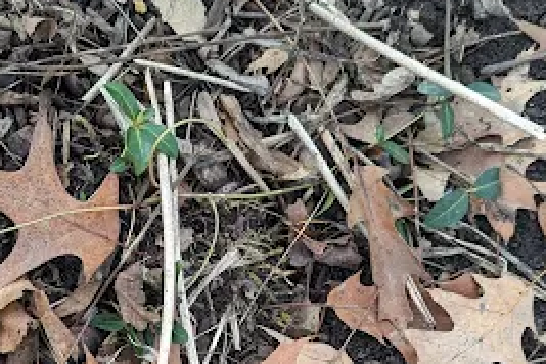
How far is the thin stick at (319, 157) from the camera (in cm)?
59.5
